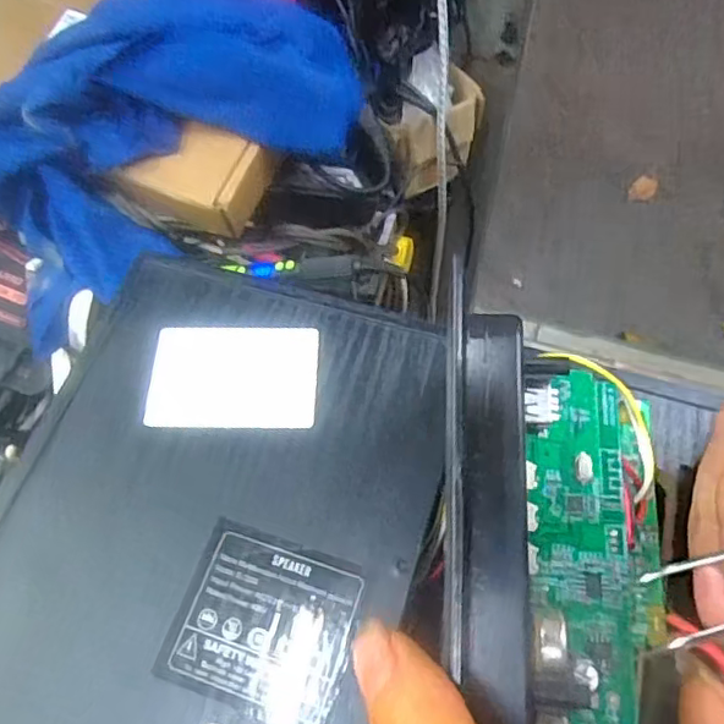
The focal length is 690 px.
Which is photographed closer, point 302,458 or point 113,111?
point 302,458

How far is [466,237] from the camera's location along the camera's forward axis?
71.4 cm

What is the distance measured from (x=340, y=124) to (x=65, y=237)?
0.719 ft

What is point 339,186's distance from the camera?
0.589 metres

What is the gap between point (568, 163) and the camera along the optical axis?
227.3 cm

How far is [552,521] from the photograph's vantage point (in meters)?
0.179

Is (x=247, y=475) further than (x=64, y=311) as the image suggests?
No

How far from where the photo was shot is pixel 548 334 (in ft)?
5.131

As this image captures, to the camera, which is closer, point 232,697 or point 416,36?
point 232,697

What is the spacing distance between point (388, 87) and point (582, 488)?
525 millimetres

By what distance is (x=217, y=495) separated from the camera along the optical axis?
0.228m

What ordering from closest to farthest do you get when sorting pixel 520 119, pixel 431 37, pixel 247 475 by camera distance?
pixel 247 475, pixel 431 37, pixel 520 119

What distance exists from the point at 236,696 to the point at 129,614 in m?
0.042

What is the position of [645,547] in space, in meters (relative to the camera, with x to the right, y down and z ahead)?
(0.079, 0.051, 0.193)

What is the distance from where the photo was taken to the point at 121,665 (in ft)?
0.673

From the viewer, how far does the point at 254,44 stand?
0.479 m

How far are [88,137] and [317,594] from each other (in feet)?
1.299

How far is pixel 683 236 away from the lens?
1.959m

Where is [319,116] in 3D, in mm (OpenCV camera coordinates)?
(-31, -180, 501)

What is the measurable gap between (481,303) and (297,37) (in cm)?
127.8

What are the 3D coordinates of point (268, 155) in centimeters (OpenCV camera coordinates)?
(-6.9, -15.1, 50.2)

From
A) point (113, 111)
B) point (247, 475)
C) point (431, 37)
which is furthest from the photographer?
point (431, 37)

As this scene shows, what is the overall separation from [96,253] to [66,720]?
0.371 metres
